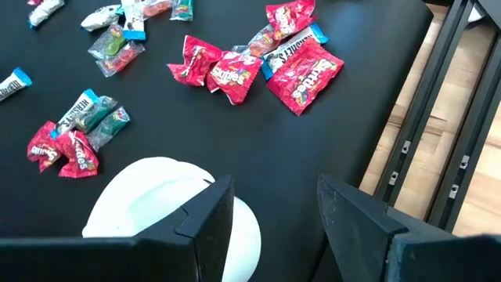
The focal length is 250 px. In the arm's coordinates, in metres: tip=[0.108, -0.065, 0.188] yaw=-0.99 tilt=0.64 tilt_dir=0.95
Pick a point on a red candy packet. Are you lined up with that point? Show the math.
Red candy packet: at (303, 77)
Going straight down, the gripper lands at: (308, 194)
Error right in the image: about 0.000 m
Error up in the image: about 0.142 m
Image right, in the arm's axes = (cos(yaw), sin(yaw)) = (cos(-0.99), sin(-0.99)) = (0.549, -0.836)
Image up, in the arm's axes = (-sin(yaw), cos(yaw)) = (0.836, 0.549)
Move = error right * image right + error up * image up = 0.000 * (0.549, -0.836) + 0.142 * (0.836, 0.549) = (0.119, 0.078) m
Target = tip + move = (0.108, -0.065) + (0.119, 0.078) = (0.227, 0.013) m
Distance to move = sqrt(0.119^2 + 0.078^2) = 0.142 m
Lined up (within 0.02 m)? 0.142 >= 0.02, so no
